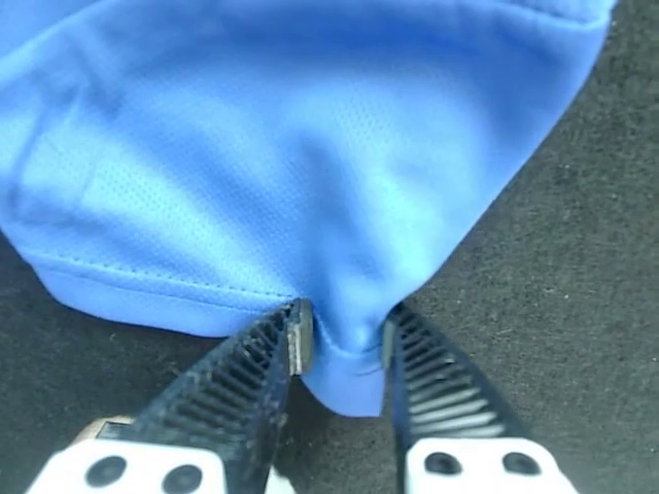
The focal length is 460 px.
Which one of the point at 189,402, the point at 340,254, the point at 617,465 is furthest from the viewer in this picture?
the point at 617,465

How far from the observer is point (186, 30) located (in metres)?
0.102

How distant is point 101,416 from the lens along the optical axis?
0.150 meters

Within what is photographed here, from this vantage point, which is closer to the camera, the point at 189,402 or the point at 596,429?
the point at 189,402

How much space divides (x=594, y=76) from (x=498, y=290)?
0.189 feet

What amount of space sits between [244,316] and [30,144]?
0.065 m

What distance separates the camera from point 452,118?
0.108 metres

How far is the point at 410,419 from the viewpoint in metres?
0.087

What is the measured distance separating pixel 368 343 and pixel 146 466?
63 millimetres

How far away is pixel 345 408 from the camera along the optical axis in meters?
0.135

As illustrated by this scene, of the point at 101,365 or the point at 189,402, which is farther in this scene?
the point at 101,365

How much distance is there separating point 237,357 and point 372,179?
0.169ft

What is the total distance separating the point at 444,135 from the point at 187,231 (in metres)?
0.067

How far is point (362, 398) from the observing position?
0.434 feet

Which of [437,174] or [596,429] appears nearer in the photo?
[437,174]

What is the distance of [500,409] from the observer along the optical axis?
0.289ft

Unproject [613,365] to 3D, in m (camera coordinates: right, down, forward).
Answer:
(0.081, 0.035, 0.138)

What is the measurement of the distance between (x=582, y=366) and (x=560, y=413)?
0.018 meters

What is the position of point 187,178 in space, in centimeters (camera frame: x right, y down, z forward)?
(-3.8, -1.7, 11.5)

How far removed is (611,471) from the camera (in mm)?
156

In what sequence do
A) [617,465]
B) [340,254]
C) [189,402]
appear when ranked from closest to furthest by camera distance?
[189,402] < [340,254] < [617,465]

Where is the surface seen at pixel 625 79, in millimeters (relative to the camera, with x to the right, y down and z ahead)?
(65, -39, 107)

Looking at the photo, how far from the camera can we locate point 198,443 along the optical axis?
8.1 centimetres
